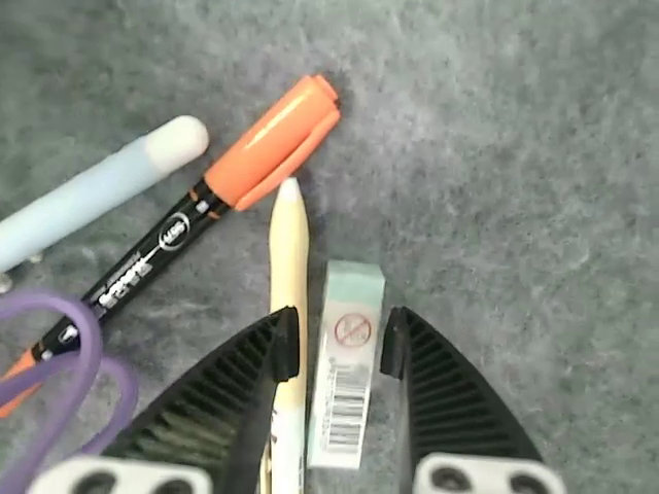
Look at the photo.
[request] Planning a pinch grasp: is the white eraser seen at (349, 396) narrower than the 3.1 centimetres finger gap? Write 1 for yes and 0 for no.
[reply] 1
